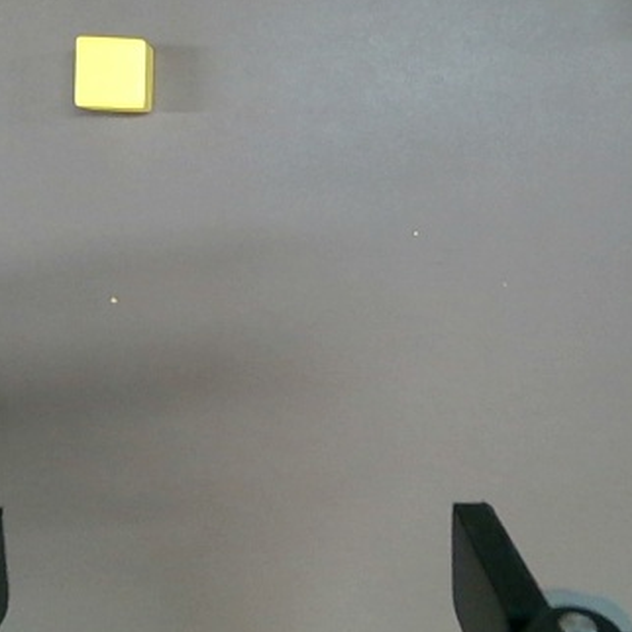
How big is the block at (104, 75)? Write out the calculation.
Real size ≈ 5.7 cm
Edge pixels: (73, 75), (154, 75)
Size in pixels = 154 - 73 = 81 px
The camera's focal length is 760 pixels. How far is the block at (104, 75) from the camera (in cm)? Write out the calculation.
Distance from the camera = focal length × real size / size in pixels = 760 × 5.7 / 81 = 53.5 cm
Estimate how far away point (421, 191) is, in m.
0.595
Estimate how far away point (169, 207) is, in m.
0.602
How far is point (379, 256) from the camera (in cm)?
60.2
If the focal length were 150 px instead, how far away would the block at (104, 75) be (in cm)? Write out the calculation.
Distance from the camera = focal length × real size / size in pixels = 150 × 5.7 / 81 = 10.6 cm
